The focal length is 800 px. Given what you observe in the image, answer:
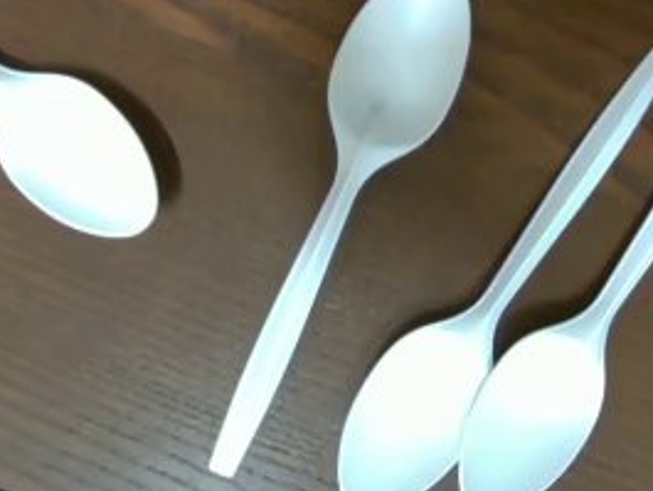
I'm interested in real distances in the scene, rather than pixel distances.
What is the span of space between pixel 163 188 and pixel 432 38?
9.4 cm

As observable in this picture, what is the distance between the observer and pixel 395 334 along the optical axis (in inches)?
9.76

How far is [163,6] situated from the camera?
9.99 inches

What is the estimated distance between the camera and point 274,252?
25.1 cm

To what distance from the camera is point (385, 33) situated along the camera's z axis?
235 millimetres

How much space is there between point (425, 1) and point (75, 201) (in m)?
0.118

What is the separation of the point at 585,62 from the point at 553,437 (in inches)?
4.56

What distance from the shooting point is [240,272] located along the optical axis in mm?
251

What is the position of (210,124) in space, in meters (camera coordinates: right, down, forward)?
(-0.035, -0.037, 0.252)

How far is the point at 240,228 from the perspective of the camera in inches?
9.89

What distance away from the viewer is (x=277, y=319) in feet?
0.821

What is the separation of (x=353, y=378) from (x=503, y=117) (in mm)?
94

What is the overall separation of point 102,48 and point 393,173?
98 mm

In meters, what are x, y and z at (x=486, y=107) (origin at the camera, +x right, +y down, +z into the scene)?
(0.050, -0.043, 0.247)

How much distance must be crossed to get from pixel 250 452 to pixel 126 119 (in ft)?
0.352

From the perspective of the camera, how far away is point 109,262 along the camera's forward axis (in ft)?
0.832

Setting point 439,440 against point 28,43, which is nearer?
point 439,440

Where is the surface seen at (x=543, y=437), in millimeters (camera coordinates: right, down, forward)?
(65, 57, 234)

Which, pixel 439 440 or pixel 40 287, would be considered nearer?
pixel 439 440

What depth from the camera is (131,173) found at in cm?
24.0
